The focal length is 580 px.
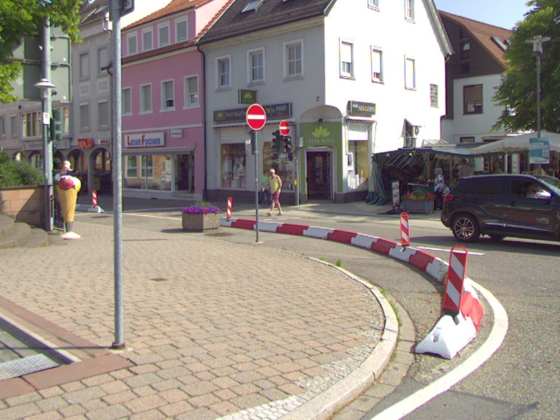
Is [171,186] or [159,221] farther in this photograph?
[171,186]

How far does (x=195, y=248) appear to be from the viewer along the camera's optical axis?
11.3 meters

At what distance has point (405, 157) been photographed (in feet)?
88.5

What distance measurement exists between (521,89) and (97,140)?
80.5 feet

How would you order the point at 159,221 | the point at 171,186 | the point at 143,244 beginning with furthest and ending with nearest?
the point at 171,186 → the point at 159,221 → the point at 143,244

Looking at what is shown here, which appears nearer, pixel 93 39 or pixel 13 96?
pixel 13 96

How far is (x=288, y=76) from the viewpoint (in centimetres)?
2458

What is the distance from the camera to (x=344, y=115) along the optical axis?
24.5 m

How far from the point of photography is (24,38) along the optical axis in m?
15.8

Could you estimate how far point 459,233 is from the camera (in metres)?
14.3

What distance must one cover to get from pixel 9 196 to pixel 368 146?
54.0ft

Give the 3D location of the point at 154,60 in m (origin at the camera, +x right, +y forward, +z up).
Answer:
(-6.99, 31.11, 7.97)

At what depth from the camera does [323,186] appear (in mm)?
28703

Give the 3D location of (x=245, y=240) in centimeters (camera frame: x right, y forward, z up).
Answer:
(-87, 1421, -70)

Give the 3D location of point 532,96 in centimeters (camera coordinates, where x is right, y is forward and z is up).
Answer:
(980, 2323, 431)

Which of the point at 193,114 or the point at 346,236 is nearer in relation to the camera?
the point at 346,236

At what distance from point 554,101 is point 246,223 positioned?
1357cm

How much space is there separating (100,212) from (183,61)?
33.0ft

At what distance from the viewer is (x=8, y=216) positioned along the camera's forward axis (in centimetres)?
1374

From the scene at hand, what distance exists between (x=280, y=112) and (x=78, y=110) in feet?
61.3

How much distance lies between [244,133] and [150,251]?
55.3 ft

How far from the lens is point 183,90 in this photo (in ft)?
97.0

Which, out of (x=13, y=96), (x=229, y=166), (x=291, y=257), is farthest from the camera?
(x=229, y=166)
